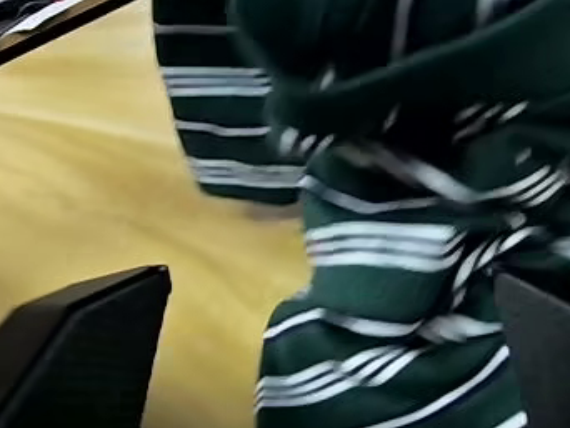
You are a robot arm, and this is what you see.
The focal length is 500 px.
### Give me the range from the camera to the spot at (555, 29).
93 millimetres

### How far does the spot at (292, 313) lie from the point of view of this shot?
151 millimetres

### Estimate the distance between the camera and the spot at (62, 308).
76 millimetres

